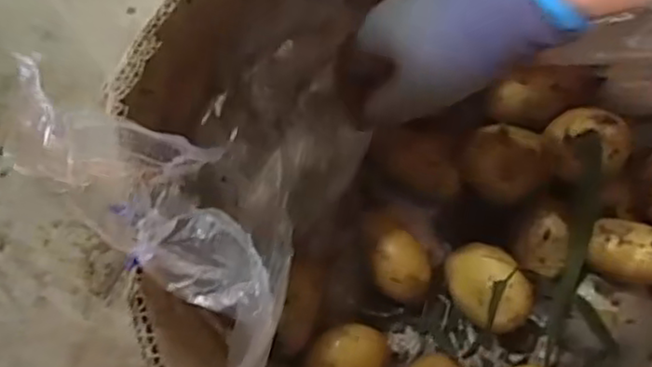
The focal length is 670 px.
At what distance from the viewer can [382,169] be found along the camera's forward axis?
0.529 m

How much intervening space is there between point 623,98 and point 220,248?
0.366 m

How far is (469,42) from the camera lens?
0.332 m

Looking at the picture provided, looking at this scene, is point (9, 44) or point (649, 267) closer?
point (649, 267)

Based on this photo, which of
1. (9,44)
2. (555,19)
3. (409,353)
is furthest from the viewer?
(9,44)

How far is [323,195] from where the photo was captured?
0.492 m

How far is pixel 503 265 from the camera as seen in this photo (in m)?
0.471

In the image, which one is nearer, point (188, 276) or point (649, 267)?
point (188, 276)

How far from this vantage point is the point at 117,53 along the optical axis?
61.2cm

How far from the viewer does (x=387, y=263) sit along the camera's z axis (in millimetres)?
475

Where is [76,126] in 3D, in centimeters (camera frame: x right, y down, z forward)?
(-8.2, -1.9, 22.2)

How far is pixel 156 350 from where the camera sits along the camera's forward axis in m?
0.242

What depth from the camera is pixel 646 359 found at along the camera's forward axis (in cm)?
47.1

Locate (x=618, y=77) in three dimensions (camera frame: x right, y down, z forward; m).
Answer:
(0.216, -0.078, 0.495)

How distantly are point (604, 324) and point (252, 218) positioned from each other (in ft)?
0.828

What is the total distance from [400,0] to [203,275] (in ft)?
0.624

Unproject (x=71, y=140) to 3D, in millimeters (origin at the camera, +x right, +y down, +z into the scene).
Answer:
(-84, -14, 221)

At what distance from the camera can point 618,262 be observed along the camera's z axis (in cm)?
44.6

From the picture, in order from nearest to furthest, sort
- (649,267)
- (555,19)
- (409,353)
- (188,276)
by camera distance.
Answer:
(188,276), (555,19), (649,267), (409,353)

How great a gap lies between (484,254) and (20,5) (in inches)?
19.07

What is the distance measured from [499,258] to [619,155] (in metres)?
0.107

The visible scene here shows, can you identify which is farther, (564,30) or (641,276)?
(641,276)

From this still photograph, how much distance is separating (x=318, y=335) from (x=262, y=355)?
206mm
